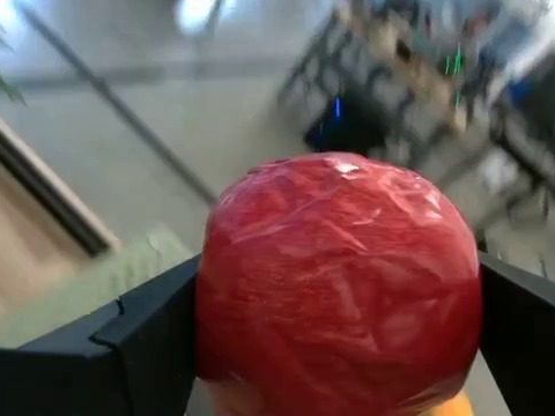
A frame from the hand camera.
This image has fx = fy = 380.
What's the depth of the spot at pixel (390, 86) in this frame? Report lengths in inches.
Approximately 108 in
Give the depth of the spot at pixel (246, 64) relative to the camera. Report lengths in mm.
Approximately 3144 mm
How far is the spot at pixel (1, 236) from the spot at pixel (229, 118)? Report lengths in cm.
Approximately 216 cm
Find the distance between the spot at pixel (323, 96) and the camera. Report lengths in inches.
Approximately 119 in
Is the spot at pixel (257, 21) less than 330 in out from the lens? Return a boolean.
True
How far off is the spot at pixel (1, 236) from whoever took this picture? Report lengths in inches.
Approximately 17 in
